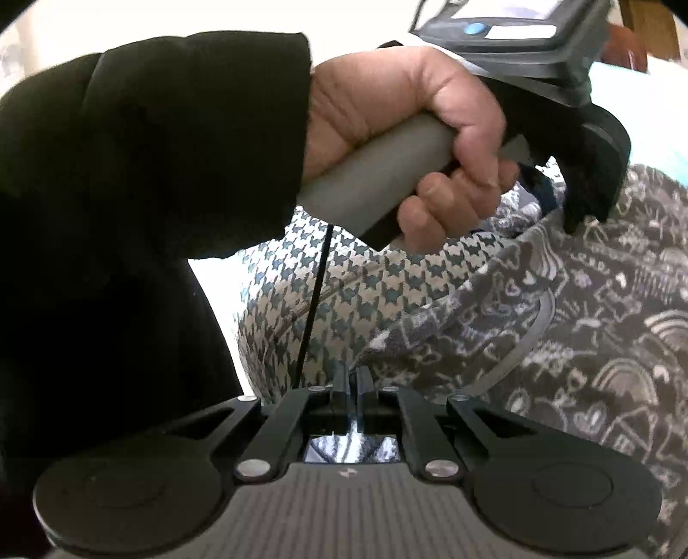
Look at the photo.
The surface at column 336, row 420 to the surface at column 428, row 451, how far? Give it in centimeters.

3.4 cm

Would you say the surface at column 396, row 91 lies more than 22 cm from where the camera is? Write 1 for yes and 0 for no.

0

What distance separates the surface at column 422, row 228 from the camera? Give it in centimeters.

11.6 cm

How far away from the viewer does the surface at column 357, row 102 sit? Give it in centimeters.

9.8 cm

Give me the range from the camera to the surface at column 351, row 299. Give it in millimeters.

220 mm

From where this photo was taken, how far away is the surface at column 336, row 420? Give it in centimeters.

8.9 cm

